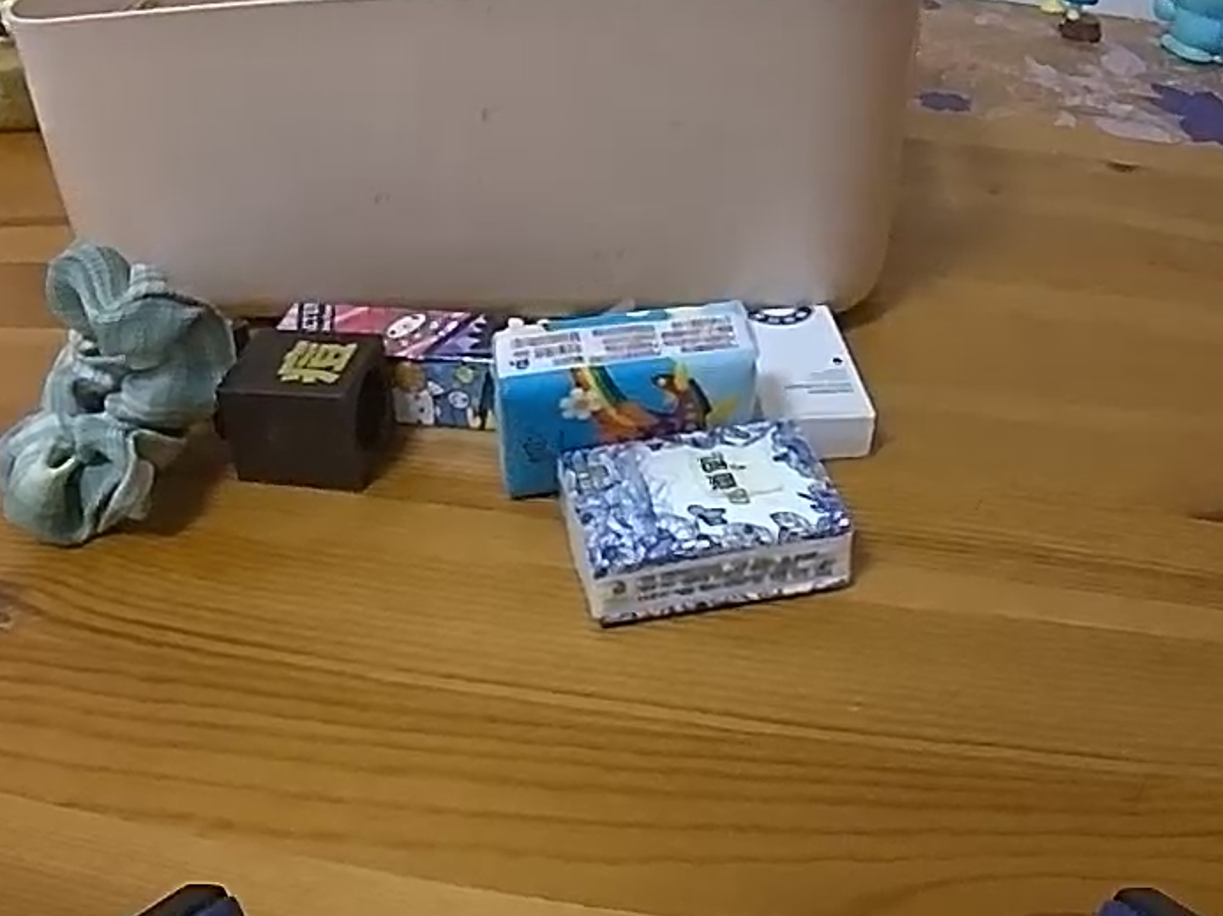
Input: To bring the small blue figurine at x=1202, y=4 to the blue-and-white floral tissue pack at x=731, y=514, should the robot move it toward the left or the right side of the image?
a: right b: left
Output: b
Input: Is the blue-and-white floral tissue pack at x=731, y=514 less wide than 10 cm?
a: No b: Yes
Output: b
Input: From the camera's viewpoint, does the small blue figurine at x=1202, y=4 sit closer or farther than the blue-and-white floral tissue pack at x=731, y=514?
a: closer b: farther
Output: b
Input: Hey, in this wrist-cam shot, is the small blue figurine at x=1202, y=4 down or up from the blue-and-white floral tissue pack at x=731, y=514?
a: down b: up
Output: b
